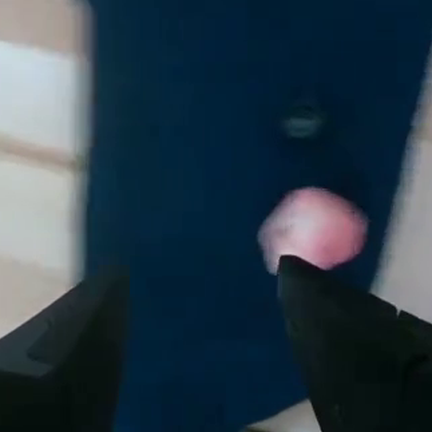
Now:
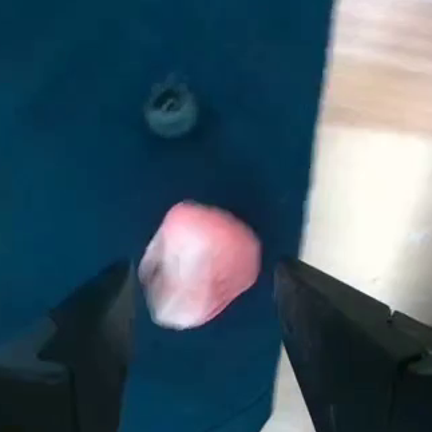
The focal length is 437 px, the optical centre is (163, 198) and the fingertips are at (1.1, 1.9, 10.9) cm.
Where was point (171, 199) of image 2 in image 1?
[295, 187]
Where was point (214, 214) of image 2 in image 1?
[330, 199]
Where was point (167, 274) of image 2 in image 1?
[288, 237]
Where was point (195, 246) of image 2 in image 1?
[312, 219]
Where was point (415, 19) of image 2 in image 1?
out of view
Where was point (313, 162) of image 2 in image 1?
[409, 169]
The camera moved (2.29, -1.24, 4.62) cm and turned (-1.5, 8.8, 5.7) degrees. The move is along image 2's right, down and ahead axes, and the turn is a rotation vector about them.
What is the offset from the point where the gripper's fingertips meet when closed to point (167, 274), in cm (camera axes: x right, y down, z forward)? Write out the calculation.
Match in image 1: (288, 237)
Lens distortion: small
Corrected for the turn = (288, 237) rotated by (1.5, -8.8, -5.7) degrees = (220, 216)
Parallax in y = 216 − 274 = -58 px
Pixels from centre = 216 − 198 = 18 px
Depth = (focal length × move down − pixels from centre × move ahead) / parallax = (437 × (-1.24) − 18 × 4.62) / (-58) = (-541.88 − 83.16) / (-58) = -625.04 / (-58) = 10.8 cm
Right of the camera = (x − centre x) × depth / focal length = (167 − 163) × 10.8 / 437 = 0.1 cm
Down from the camera = (y − centre y) × depth / focal length = (274 − 198) × 10.8 / 437 = 1.9 cm
Offset = (right, down, depth) − fingertips = (0.1, 1.9, 10.8) − (1.1, 1.9, 10.9) = (-1.0, 0.0, -0.1) cm
Would closing now pinch that exact spot? yes
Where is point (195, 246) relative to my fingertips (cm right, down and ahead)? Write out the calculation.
Match in image 1: (312, 219)
Lens distortion: small
Corrected for the turn = (312, 219) rotated by (1.5, -8.8, -5.7) degrees = (241, 196)
Parallax in y = 196 − 246 = -50 px
Pixels from centre = 196 − 198 = -2 px
Depth = (focal length × move down − pixels from centre × move ahead) / parallax = (437 × (-1.24) − (-2) × 4.62) / (-50) = (-541.88 − (-9.24)) / (-50) = -532.64 / (-50) = 10.7 cm
Right of the camera = (x − centre x) × depth / focal length = (195 − 163) × 10.7 / 437 = 0.8 cm
Down from the camera = (y − centre y) × depth / focal length = (246 − 198) × 10.7 / 437 = 1.2 cm
Offset = (right, down, depth) − fingertips = (0.8, 1.2, 10.7) − (1.1, 1.9, 10.9) = (-0.3, -0.7, -0.2) cm
Would closing now pinch that exact spot? yes
